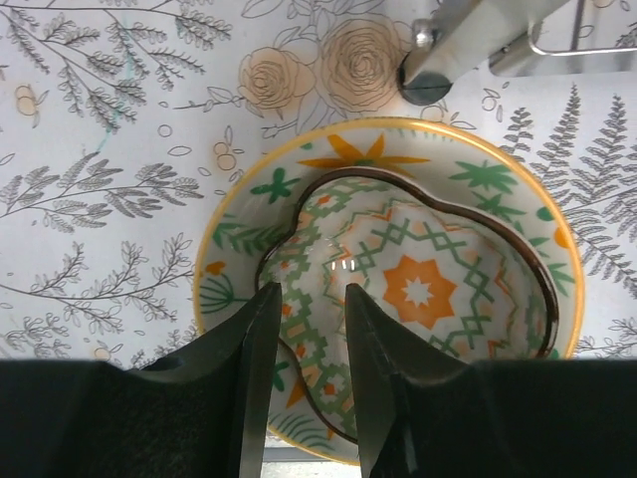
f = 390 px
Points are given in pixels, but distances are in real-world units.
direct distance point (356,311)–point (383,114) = 98 millimeters
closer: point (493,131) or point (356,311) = point (356,311)
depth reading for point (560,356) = 119 millimeters
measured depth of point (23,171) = 193 millimeters
